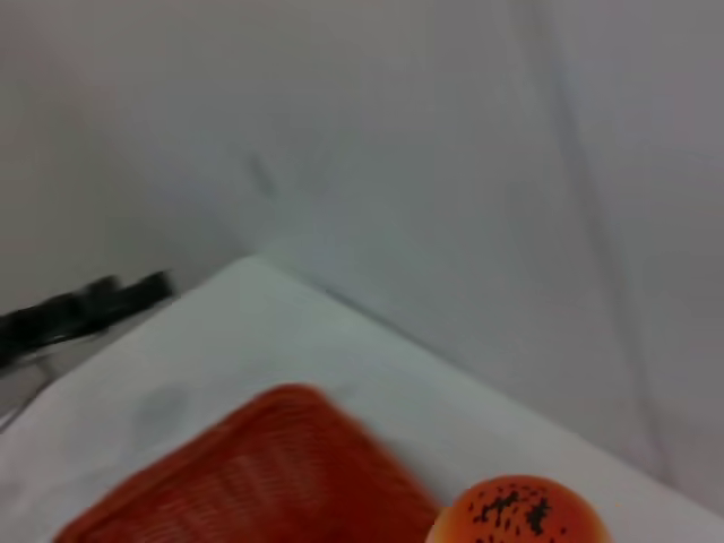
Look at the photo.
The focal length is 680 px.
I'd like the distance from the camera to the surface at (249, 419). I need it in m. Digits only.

0.490

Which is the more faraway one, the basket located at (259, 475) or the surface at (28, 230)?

surface at (28, 230)

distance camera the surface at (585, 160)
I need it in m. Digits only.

0.295

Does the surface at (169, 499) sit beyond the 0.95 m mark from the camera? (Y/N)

N

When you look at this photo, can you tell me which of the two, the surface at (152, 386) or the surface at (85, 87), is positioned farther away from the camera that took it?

surface at (85, 87)

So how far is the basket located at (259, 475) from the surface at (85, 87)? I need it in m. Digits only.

0.619

